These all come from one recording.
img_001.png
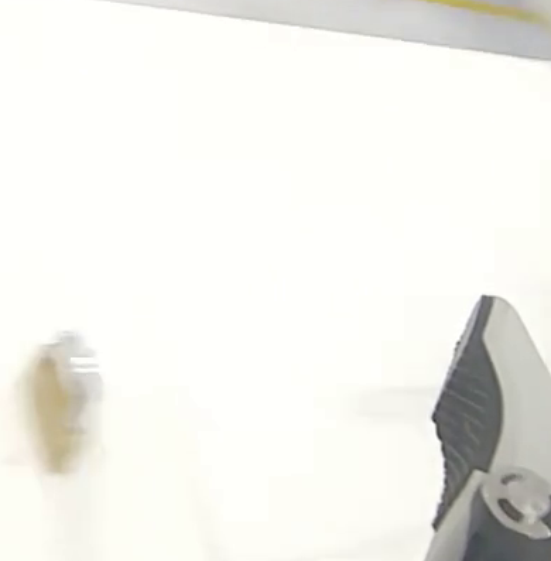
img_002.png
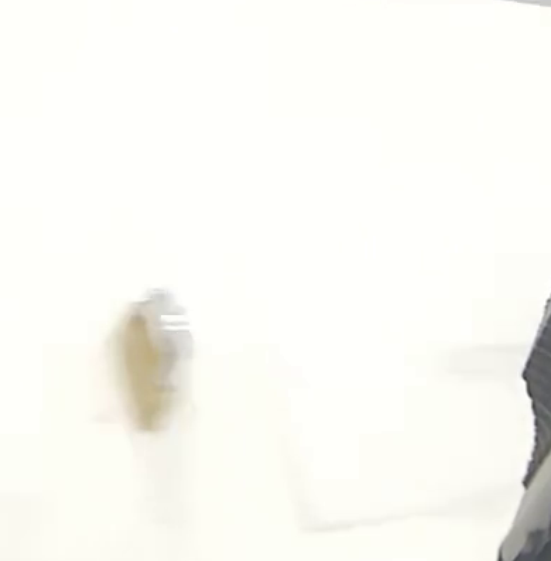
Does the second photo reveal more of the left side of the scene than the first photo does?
yes
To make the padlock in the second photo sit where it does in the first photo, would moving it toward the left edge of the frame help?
yes
